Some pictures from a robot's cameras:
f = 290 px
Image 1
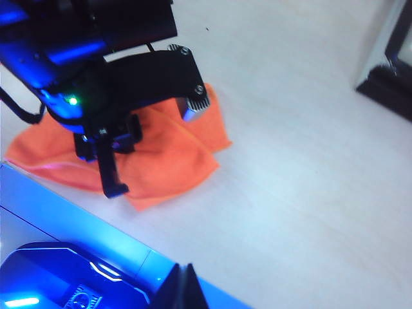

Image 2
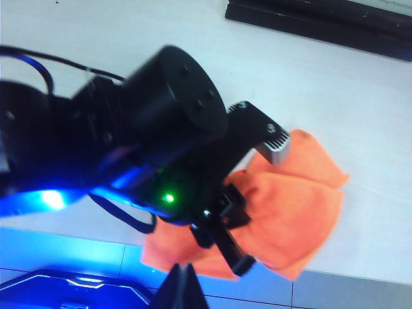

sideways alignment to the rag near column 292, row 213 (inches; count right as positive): 3.7
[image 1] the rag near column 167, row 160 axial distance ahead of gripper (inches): 8.6
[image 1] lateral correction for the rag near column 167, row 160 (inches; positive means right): -1.7
